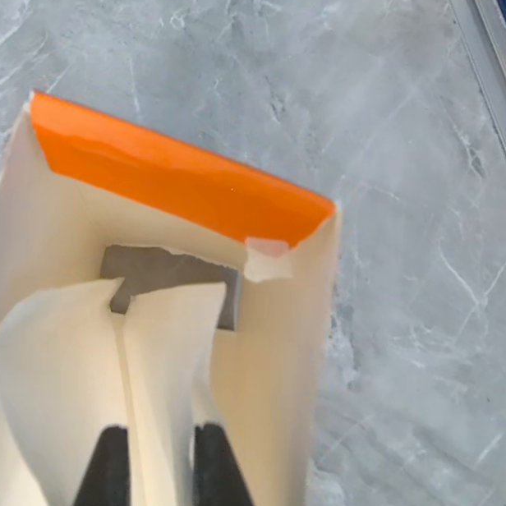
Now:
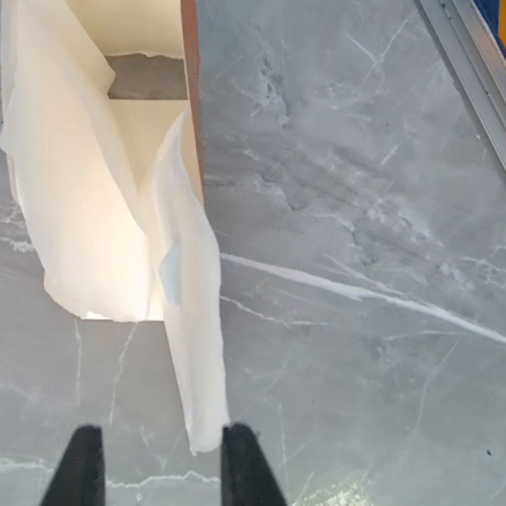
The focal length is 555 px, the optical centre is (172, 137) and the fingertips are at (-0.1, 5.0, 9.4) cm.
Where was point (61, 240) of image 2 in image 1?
out of view
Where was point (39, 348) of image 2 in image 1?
out of view
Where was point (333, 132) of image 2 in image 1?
[414, 403]
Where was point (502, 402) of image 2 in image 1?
out of view
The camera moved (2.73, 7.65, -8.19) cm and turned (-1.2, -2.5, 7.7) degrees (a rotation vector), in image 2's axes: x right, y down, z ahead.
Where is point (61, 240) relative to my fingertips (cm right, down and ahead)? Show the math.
Match in image 1: out of view, so can't triangulate
Depth by eye: about 19.3 cm
Right of the camera: about -3.9 cm
Down from the camera: about 3.4 cm
Offset = (right, down, depth) - fingertips = (-3.9, 3.4, 19.3) - (-0.1, 5.0, 9.4) = (-3.8, -1.6, 9.9) cm
Between the fingers? no
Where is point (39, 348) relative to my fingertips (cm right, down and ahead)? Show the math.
Match in image 1: out of view, so can't triangulate
Depth by eye: about 25.6 cm
Right of the camera: about -6.1 cm
Down from the camera: about 9.2 cm
Offset = (right, down, depth) - fingertips = (-6.1, 9.2, 25.6) - (-0.1, 5.0, 9.4) = (-6.0, 4.2, 16.2) cm
Between the fingers? no
